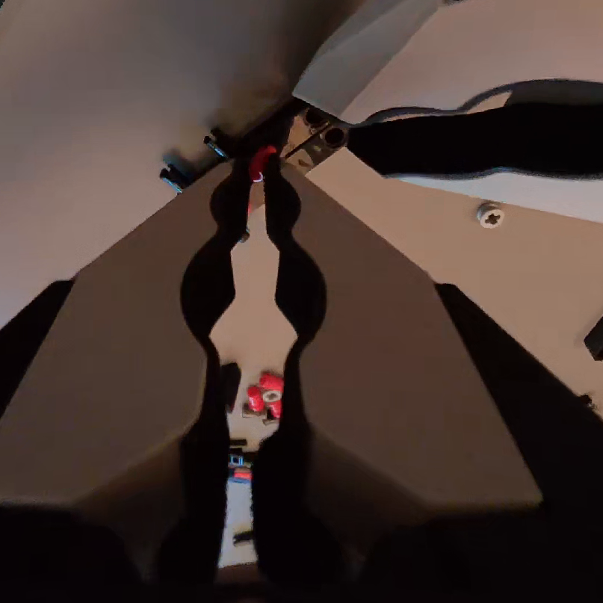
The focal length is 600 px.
(1) What distance is pixel (x=205, y=402) from the camera at?
Options: 7.6 centimetres | 23.5 centimetres | 41.4 centimetres | 13.4 centimetres
Solution: 7.6 centimetres
(2) Depth-wise, pixel (x=572, y=566) or pixel (x=446, y=226): which comes first?
Options: pixel (x=446, y=226) | pixel (x=572, y=566)
Solution: pixel (x=572, y=566)
(3) Depth reading at pixel (x=589, y=38)?
Options: 17.0 centimetres | 8.0 centimetres | 1.8 centimetres | 3.8 centimetres
Solution: 8.0 centimetres
